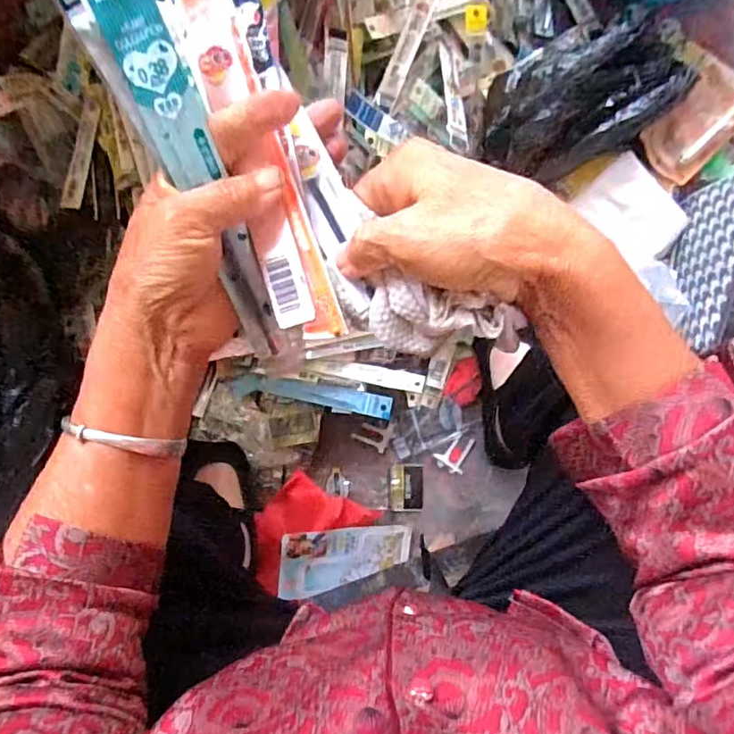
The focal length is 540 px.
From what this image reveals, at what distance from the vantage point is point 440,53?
2.543 ft

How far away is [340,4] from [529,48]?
258 mm

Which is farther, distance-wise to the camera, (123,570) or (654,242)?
(654,242)

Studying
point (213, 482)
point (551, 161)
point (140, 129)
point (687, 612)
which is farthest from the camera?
point (551, 161)

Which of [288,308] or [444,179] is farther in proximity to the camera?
[288,308]

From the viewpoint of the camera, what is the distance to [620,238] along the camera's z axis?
756 mm

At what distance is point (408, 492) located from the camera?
72.9cm

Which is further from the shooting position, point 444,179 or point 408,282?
point 408,282

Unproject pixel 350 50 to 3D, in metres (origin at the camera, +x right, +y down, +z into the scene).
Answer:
(-0.024, -0.357, 0.713)

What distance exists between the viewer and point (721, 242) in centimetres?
65.3

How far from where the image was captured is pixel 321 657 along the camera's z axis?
25.1cm

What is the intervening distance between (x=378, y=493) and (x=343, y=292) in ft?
1.60

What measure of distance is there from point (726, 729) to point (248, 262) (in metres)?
0.29

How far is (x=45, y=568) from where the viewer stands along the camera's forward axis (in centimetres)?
23.8

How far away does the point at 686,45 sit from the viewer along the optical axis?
0.83 metres

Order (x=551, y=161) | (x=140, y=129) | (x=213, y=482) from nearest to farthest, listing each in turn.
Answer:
(x=140, y=129)
(x=213, y=482)
(x=551, y=161)

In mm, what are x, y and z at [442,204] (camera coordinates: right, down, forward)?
(30, -63, 241)

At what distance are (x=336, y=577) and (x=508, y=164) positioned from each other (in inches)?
22.39

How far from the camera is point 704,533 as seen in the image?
0.25 meters

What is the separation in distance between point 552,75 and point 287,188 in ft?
1.79

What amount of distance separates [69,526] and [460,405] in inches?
22.24

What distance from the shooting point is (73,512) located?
25.0 cm

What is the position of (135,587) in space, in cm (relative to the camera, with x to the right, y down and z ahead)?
(-12.1, 11.5, 26.1)
